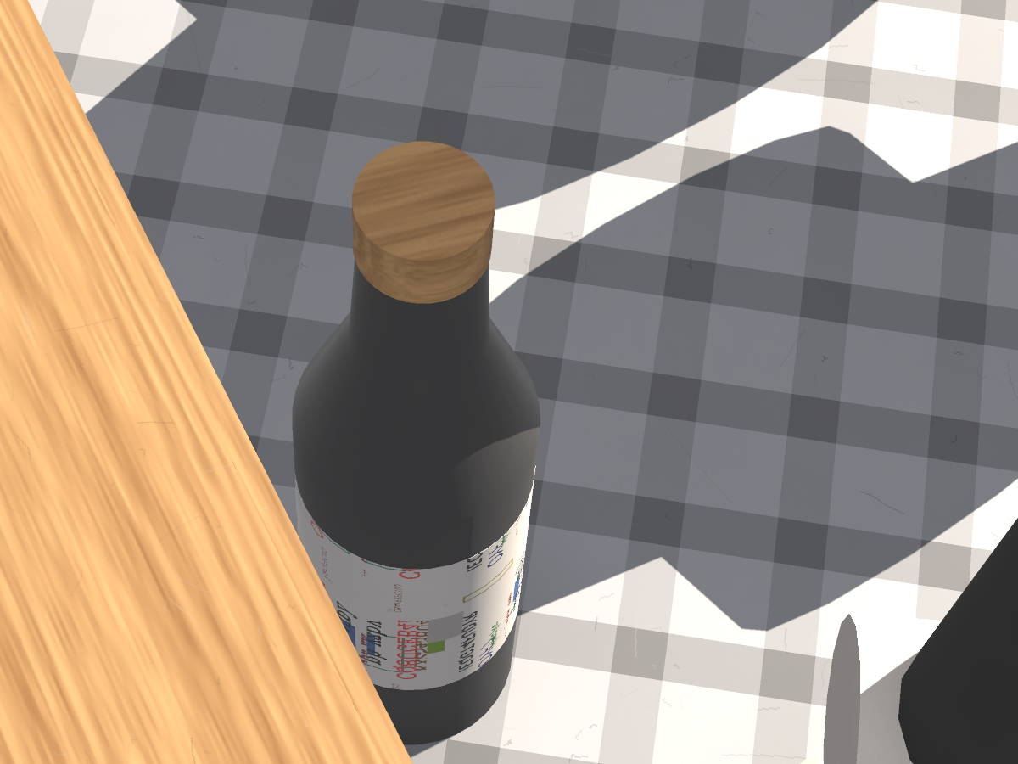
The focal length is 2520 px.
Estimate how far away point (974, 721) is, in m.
0.521
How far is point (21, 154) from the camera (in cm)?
42.3
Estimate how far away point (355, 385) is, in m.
0.572
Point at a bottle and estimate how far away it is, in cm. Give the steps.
Location: (420, 447)
Opposite edges: (294, 448), (538, 438)
Apparent size = sqrt((538 - 294)^2 + (448 - 438)^2) = 244 px
Real size ≈ 5.8 cm
Distance from the camera = focal length * real size / apparent size = 2520 * 5.8 / 244 = 59.9 cm
